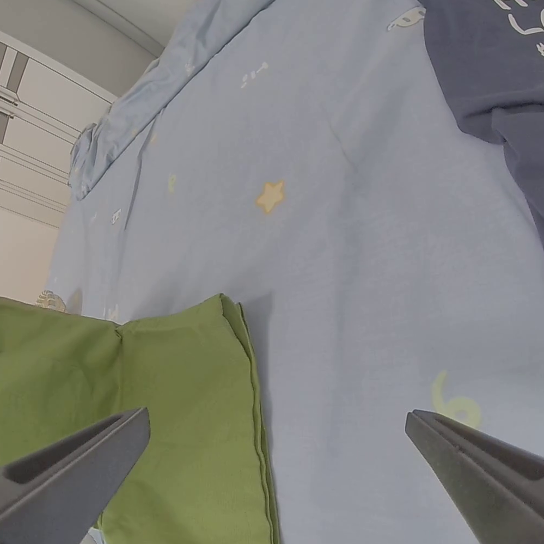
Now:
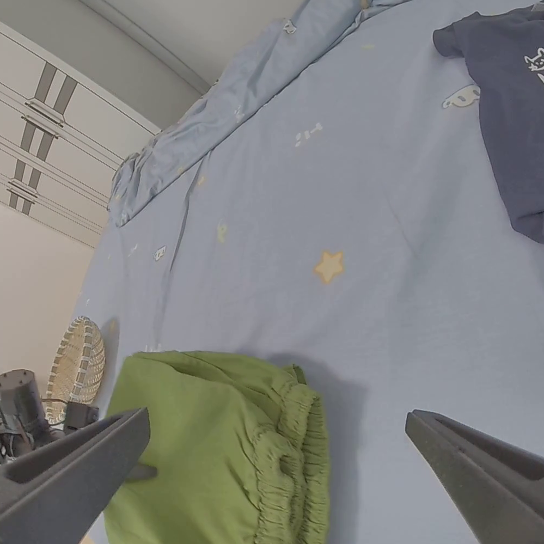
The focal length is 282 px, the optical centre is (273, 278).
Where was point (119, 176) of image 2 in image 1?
[77, 148]
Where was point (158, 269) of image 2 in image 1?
[115, 232]
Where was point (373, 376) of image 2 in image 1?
[317, 300]
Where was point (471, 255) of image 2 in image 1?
[417, 162]
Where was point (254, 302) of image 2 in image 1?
[200, 244]
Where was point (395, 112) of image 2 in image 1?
[339, 41]
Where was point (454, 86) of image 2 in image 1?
[400, 10]
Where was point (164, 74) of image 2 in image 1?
[119, 41]
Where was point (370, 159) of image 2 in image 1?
[312, 87]
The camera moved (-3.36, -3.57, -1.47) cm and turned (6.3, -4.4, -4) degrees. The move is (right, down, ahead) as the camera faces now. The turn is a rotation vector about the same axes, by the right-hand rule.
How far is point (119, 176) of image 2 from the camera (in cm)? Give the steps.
In image 1: (77, 148)
Lens distortion: too large to triangulate
Depth ≈ 111.5 cm
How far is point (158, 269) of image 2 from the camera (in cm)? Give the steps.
In image 1: (115, 232)
Lens distortion: too large to triangulate
Depth ≈ 57.2 cm
